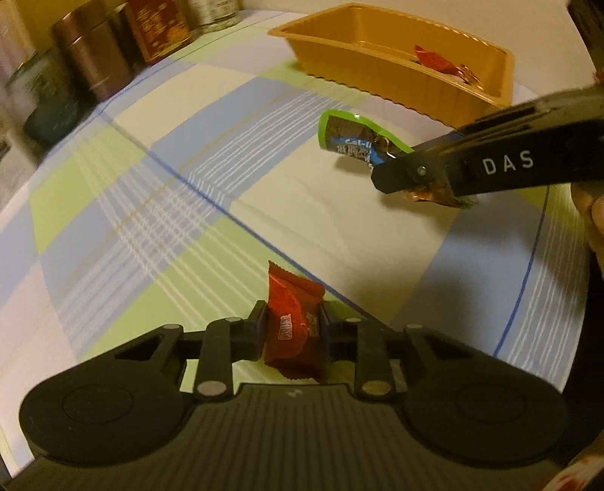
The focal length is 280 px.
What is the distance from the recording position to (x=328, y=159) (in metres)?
0.23

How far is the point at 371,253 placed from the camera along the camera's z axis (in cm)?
18.5

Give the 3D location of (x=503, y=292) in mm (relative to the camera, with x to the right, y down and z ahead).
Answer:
(148, 37, 157)

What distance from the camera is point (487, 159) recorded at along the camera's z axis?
8.3 cm

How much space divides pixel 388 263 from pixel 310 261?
53 mm

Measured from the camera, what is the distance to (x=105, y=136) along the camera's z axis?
0.31m

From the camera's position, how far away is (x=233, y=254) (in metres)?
0.20

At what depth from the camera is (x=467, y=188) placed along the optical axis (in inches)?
3.77

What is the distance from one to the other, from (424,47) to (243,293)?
41.5cm

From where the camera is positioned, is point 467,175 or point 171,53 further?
point 171,53

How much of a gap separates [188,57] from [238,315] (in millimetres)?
474

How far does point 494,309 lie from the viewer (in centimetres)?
15.2

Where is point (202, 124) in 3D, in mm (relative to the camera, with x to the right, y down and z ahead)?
(-102, -128, 285)

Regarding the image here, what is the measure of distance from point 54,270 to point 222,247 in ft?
0.61

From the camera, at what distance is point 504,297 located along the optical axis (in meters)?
0.15

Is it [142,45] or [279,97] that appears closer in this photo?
[279,97]

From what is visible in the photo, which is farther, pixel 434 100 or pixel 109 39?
pixel 109 39

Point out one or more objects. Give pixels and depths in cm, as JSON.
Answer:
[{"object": "tray", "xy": [377, 58], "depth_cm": 21.8}, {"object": "red snack packet", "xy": [292, 322], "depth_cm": 13.0}]
